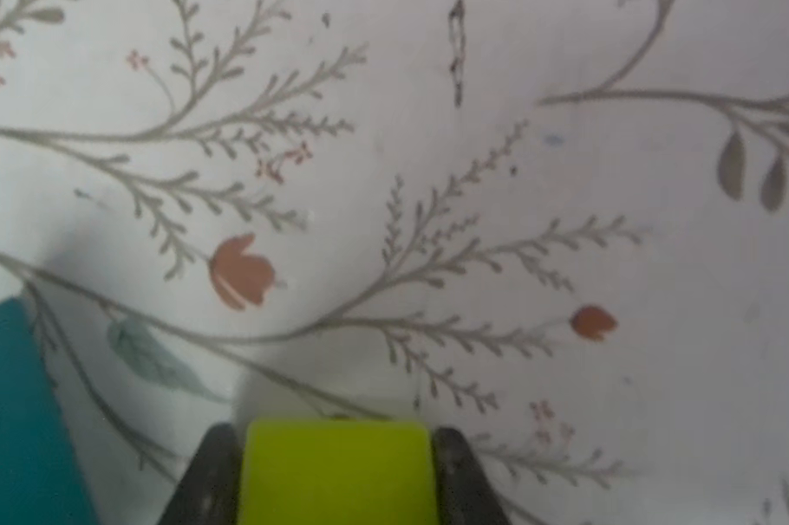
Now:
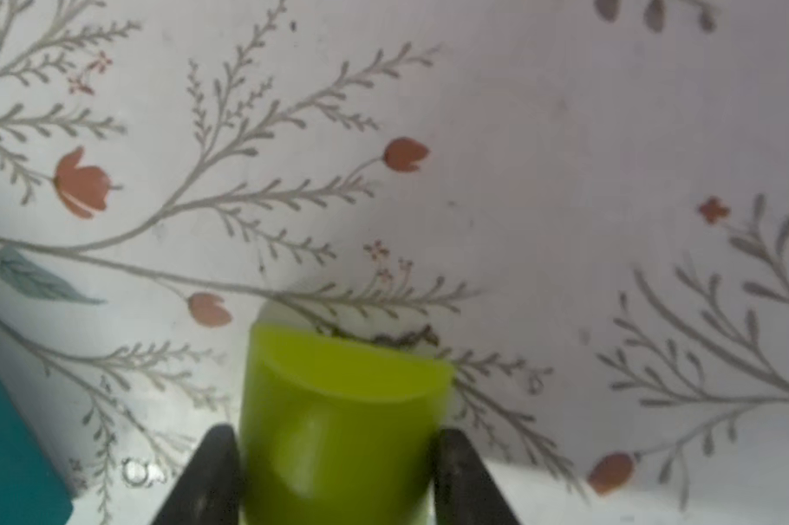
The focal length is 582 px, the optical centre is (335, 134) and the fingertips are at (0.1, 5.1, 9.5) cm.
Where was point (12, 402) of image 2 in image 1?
[88, 492]
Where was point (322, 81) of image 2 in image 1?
[528, 231]
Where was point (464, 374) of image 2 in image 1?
out of view
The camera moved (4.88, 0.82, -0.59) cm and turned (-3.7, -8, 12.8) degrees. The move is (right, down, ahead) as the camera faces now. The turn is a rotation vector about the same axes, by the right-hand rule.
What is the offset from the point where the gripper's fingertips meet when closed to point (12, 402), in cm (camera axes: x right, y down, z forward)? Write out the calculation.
Match in image 1: (88, 492)
Lens distortion: small
Corrected for the turn = (88, 492) rotated by (3.7, 8, -12.8) degrees = (259, 463)
Parallax in x = 259 - 12 = 247 px
Pixels from centre = 259 - 335 = -76 px
Depth = (focal length * move right - pixels from centre * move ahead) / parallax = (582 * 4.88 - (-76) * (-0.59)) / 247 = (2840.16 - 44.84) / 247 = 2795.32 / 247 = 11.3 cm
Right of the camera: about -6.3 cm
Down from the camera: about 4.9 cm
From the fingertips = (right, down, depth) - fingertips = (-6.3, 4.9, 11.3) - (0.1, 5.1, 9.5) = (-6.4, -0.2, 1.8) cm
Would the fingertips close on that exact spot? no
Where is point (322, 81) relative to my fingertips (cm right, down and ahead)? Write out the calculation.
Match in image 1: (528, 231)
Lens distortion: small
Corrected for the turn = (528, 231) rotated by (3.7, 8, -12.8) degrees = (635, 141)
Parallax in x = 635 - 322 = 313 px
Pixels from centre = 635 - 335 = 300 px
Depth = (focal length * move right - pixels from centre * move ahead) / parallax = (582 * 4.88 - 300 * (-0.59)) / 313 = (2840.16 - (-177)) / 313 = 3017.16 / 313 = 9.6 cm
Right of the camera = (x - centre x) * depth / focal length = (322 - 335) * 9.6 / 582 = -0.2 cm
Down from the camera = (y - centre y) * depth / focal length = (81 - 134) * 9.6 / 582 = -0.9 cm
From the fingertips = (right, down, depth) - fingertips = (-0.2, -0.9, 9.6) - (0.1, 5.1, 9.5) = (-0.3, -6.0, 0.1) cm
Would the fingertips close on that exact spot? no
